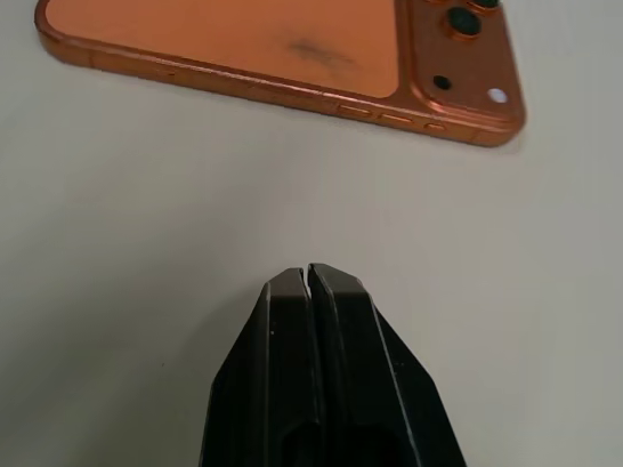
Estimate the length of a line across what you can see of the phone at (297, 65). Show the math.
Physical span ≈ 15.5 cm
Endpoints: (77, 65), (515, 65)
Span in pixels = 515 − 77 = 438 px
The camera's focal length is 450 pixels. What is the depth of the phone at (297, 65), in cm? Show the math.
Depth = focal length × physical span / span in pixels = 450 × 15.5 / 438 = 15.9 cm
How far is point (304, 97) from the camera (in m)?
0.147
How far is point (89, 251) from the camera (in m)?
0.121
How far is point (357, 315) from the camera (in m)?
0.070
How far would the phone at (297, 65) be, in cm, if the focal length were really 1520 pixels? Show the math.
Depth = focal length × physical span / span in pixels = 1520 × 15.5 / 438 = 53.8 cm
